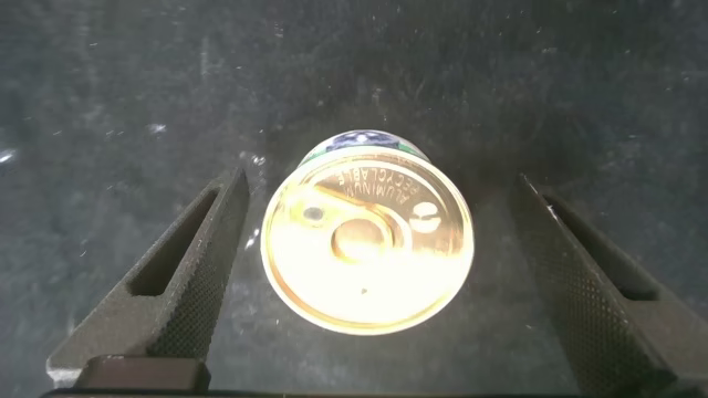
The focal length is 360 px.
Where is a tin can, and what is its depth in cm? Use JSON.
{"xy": [367, 239], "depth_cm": 10.4}
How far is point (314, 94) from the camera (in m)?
0.127
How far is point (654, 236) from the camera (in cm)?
14.5
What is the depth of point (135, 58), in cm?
12.3
